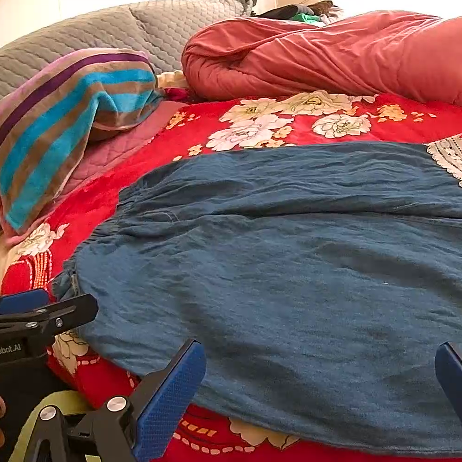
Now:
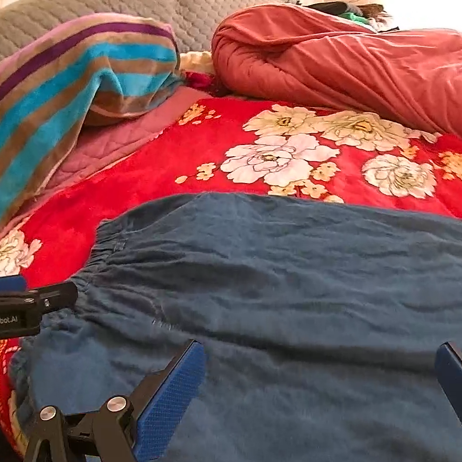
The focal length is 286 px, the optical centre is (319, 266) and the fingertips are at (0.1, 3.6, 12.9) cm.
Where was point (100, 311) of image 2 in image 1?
[130, 226]
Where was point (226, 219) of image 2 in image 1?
[213, 165]
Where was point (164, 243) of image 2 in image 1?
[172, 182]
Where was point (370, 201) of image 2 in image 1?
[316, 142]
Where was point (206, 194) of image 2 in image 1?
[198, 156]
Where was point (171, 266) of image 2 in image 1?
[178, 191]
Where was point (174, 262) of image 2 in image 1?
[180, 188]
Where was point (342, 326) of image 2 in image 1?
[291, 193]
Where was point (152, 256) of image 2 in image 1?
[164, 191]
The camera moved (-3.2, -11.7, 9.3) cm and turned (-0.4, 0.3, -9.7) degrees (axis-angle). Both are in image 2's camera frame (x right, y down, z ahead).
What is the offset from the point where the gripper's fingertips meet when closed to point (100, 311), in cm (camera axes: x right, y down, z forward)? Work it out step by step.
In image 1: (130, 226)
Lens distortion: too large to triangulate
Estimated depth ~ 17.6 cm
Right of the camera ~ -17.4 cm
Down from the camera ~ 3.6 cm
Offset = (right, down, depth) - fingertips = (-17.4, 3.6, 17.6) - (0.1, 3.6, 12.9) = (-17.5, 0.0, 4.7) cm
Would the fingertips close on that exact spot? no
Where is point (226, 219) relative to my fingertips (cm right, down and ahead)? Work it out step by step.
In image 1: (213, 165)
Lens distortion: too large to triangulate
Estimated depth ~ 25.7 cm
Right of the camera ~ -8.7 cm
Down from the camera ~ -4.5 cm
Offset = (right, down, depth) - fingertips = (-8.7, -4.5, 25.7) - (0.1, 3.6, 12.9) = (-8.8, -8.1, 12.8) cm
Would the fingertips close on that exact spot? no
